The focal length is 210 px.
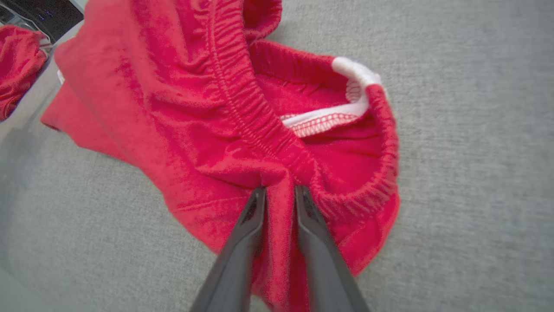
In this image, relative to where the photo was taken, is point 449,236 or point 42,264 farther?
point 42,264

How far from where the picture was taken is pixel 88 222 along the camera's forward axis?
153 mm

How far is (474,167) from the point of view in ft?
0.287

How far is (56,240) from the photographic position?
15.9cm

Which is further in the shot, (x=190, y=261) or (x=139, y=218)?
(x=139, y=218)

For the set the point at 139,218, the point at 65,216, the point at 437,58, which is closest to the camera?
the point at 437,58

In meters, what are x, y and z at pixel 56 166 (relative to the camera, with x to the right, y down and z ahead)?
(-0.208, -0.007, 0.195)

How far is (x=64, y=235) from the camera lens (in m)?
0.157

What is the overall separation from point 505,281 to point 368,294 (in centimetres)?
4.8

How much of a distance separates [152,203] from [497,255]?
17.3 centimetres

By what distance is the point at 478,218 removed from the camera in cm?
8.1

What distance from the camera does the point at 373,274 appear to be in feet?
0.284

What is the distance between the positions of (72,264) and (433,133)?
0.772 ft

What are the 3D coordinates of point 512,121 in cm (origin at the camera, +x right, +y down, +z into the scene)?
(10.4, -2.3, 8.9)

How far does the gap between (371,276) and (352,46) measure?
5.08 inches

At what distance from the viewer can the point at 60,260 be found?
150mm

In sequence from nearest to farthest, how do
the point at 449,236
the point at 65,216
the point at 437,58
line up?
the point at 449,236
the point at 437,58
the point at 65,216

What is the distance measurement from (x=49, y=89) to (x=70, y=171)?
0.640 feet

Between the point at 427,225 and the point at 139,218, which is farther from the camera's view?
the point at 139,218

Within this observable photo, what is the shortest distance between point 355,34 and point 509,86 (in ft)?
0.282

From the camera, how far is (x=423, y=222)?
0.087 meters

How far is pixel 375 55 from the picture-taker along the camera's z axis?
0.122 metres

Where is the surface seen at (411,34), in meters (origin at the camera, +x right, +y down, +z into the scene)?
(0.079, -0.081, 0.121)
